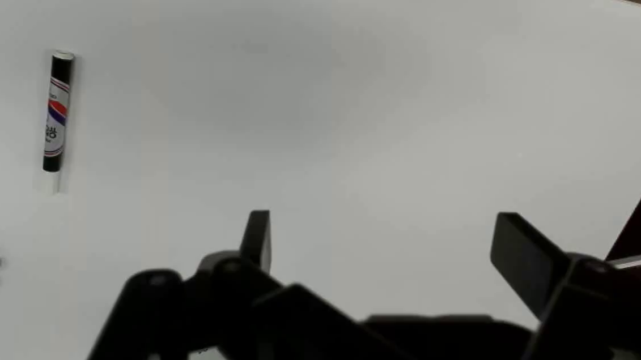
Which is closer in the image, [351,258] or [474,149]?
[474,149]

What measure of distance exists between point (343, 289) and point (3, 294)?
409 millimetres

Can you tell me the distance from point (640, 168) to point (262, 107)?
1.667ft

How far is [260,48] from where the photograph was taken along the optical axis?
0.404 m

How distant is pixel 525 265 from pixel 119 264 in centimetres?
46.1

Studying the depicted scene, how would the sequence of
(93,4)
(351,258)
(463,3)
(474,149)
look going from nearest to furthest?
(93,4)
(463,3)
(474,149)
(351,258)

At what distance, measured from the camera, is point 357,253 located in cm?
54.1

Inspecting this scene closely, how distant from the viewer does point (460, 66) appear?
0.454 metres

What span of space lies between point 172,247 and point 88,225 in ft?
0.303

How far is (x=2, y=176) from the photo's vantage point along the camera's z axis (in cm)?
40.9

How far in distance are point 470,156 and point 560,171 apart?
0.439 feet

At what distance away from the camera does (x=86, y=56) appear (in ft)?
1.236

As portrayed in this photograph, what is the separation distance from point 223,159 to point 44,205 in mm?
193

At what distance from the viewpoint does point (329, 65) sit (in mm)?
425

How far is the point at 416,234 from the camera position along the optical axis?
54.5cm

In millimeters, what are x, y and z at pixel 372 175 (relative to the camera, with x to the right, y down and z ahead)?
(61, -5, 493)

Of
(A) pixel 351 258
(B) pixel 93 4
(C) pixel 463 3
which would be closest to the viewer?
(B) pixel 93 4

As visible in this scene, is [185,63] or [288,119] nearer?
[185,63]

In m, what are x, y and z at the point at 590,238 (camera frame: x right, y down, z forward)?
(0.386, 0.083, 0.610)

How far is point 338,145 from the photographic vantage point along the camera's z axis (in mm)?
467

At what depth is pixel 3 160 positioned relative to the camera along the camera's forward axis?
1.318ft

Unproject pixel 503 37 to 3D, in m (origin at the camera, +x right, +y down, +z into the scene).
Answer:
(0.194, -0.152, 0.448)
